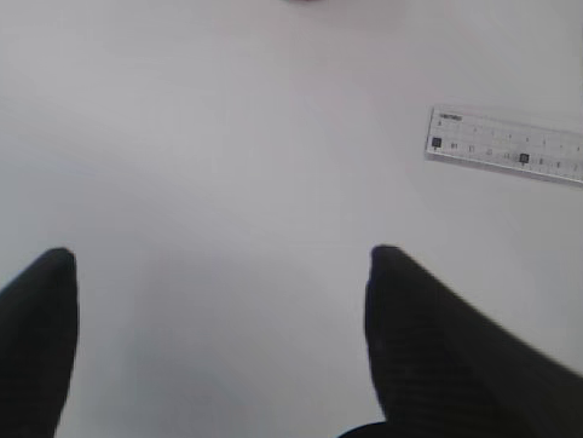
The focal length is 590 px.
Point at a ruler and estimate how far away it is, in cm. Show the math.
Pixel: (462, 138)
Edge pixels: (511, 172), (520, 124)
Span in the image = sqrt((520 - 511)**2 + (172 - 124)**2) = 49 px
Actual span ~ 2.8 cm
Distance = focal length * actual span / span in the image = 590 * 2.8 / 49 = 33.7 cm
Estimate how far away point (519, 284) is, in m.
0.335
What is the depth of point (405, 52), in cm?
32.5
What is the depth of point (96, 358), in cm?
29.5
